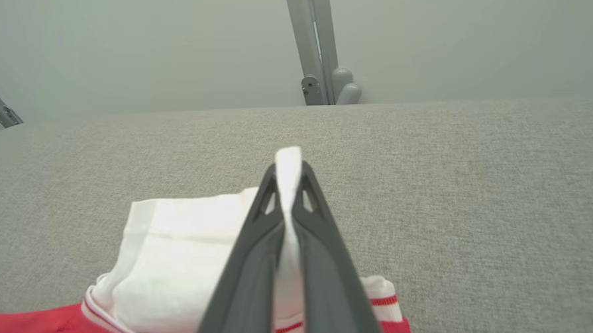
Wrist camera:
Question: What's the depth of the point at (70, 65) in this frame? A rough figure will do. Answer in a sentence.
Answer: The point at (70, 65) appears at a camera distance of 784 mm.

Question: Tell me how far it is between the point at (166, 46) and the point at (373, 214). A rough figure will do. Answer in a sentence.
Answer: Measured point to point, the point at (166, 46) and the point at (373, 214) are 635 mm apart.

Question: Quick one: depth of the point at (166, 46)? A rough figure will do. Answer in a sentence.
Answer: The point at (166, 46) sits 679 mm from the camera.

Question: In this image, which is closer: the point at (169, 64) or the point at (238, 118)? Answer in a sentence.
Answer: When the point at (169, 64) and the point at (238, 118) are compared by distance to the camera, the closer is the point at (238, 118).

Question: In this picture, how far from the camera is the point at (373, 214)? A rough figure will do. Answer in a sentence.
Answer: The camera is separated from the point at (373, 214) by 224 mm.

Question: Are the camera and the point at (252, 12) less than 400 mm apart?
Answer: Nope.

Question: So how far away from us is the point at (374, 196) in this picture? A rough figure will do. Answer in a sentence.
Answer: Along the camera's viewing axis, the point at (374, 196) is 234 mm out.

